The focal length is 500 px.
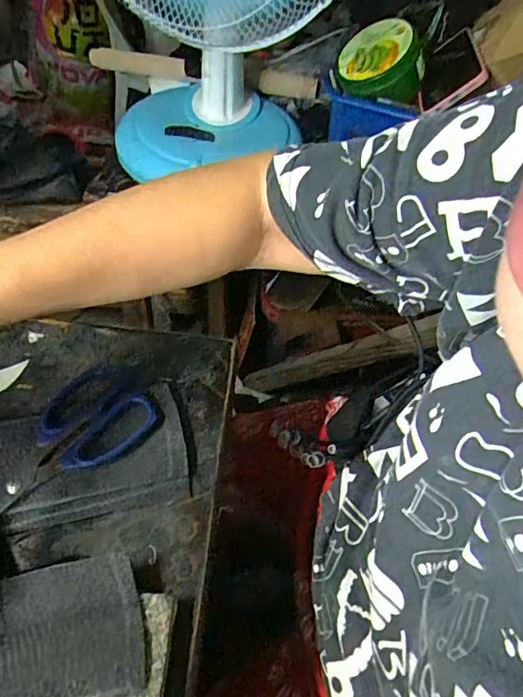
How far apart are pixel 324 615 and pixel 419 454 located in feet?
0.663

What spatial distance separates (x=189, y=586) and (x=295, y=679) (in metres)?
0.198

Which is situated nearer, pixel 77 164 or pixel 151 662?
pixel 151 662

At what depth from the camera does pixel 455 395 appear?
282 mm

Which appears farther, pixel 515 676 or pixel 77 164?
pixel 77 164

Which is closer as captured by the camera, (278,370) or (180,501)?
(180,501)

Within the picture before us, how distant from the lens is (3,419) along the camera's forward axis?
39.9cm

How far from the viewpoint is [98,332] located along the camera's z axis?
1.496ft

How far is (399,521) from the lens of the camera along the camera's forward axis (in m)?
0.330

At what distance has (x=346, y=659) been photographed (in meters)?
0.384

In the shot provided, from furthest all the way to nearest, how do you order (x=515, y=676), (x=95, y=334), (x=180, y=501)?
(x=95, y=334), (x=180, y=501), (x=515, y=676)

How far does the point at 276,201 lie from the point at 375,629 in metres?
0.296

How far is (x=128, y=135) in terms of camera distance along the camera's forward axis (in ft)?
2.380

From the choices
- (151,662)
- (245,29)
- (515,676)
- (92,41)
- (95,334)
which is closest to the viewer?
(515,676)

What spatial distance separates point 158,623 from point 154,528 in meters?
0.068

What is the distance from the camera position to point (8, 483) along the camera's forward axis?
0.356 meters

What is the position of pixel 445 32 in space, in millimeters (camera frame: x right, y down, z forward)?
(249, -429, 676)

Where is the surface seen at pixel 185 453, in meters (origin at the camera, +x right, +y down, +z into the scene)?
(-0.059, 0.081, 0.384)

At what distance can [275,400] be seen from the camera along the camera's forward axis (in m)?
1.183

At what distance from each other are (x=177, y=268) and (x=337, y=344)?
80.5 cm

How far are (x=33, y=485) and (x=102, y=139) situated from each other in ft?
5.311

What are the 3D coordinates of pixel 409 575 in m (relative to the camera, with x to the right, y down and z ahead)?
(0.096, 0.147, 0.324)

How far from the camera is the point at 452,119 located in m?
0.269
